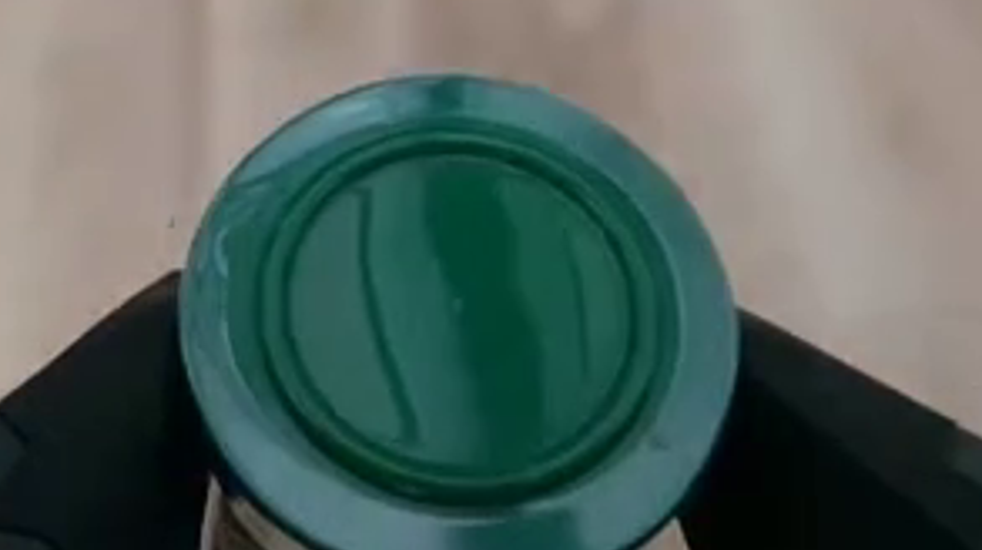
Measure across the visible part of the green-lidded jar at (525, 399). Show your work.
True size ≈ 4.0 cm
Endpoints: (199, 399), (728, 399)
Apparent size = 728 - 199 = 529 px
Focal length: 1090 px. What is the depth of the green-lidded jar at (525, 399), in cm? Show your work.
Distance = focal length * true size / apparent size = 1090 * 4.0 / 529 = 8.2 cm
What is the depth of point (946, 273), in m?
0.236
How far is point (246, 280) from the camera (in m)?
0.087
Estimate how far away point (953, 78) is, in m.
0.255
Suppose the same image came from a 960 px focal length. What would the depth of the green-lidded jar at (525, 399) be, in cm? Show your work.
Distance = focal length * true size / apparent size = 960 * 4.0 / 529 = 7.3 cm
